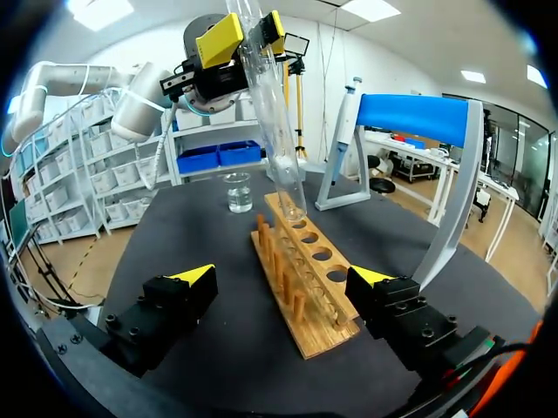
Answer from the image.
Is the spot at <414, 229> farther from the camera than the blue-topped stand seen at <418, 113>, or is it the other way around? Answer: The spot at <414, 229> is the farther one.
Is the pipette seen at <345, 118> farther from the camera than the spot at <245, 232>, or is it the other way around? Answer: The spot at <245, 232> is the farther one.
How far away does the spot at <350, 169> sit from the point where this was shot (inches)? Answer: 114.1 in, roughly.
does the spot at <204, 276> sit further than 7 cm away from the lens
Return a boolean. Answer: true
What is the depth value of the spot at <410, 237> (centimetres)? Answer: Its depth is about 30.8 cm.
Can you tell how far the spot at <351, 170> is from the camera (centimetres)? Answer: About 291.0 cm.
